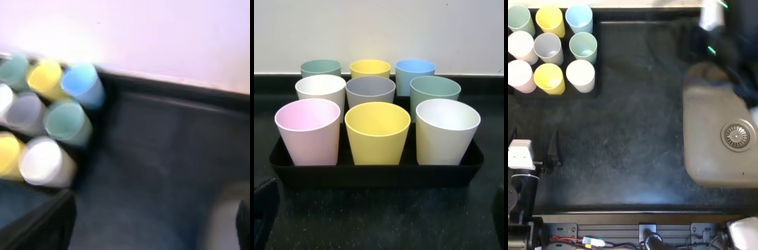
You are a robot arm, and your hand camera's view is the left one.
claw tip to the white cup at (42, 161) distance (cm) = 34.8
